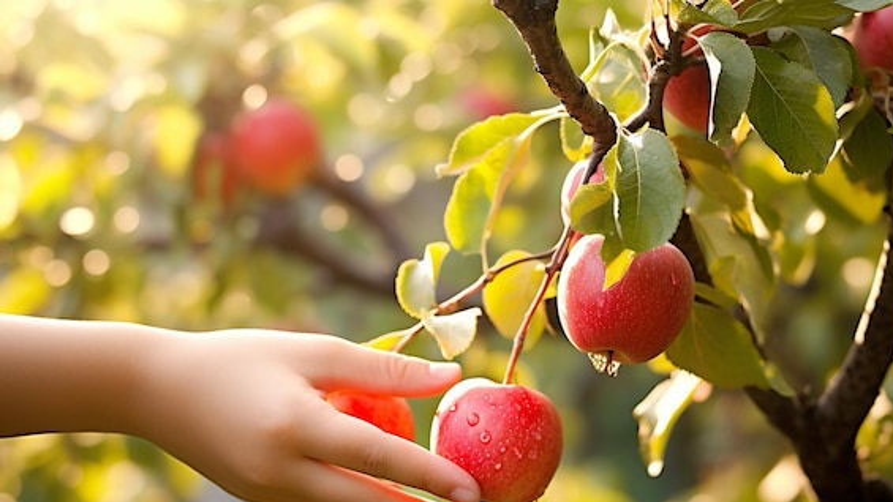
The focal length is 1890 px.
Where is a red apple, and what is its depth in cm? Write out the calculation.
Location: (625, 302)
Edges: (558, 308), (693, 297)
Apparent span = sqrt((693 - 558)**2 + (308 - 297)**2) = 135 px
Real span ~ 7.0 cm
Distance = focal length * real span / apparent span = 1890 * 7.0 / 135 = 98.0 cm
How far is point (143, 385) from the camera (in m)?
1.041
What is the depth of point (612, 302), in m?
0.975
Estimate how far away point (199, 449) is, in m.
1.024
